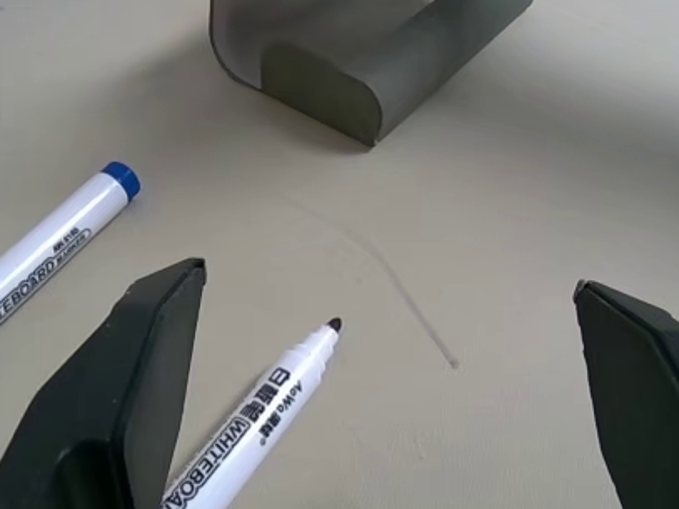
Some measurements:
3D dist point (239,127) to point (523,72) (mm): 138
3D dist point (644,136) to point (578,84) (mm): 41
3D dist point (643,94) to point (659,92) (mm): 9
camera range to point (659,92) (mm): 306
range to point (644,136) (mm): 282
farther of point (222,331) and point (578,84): point (578,84)
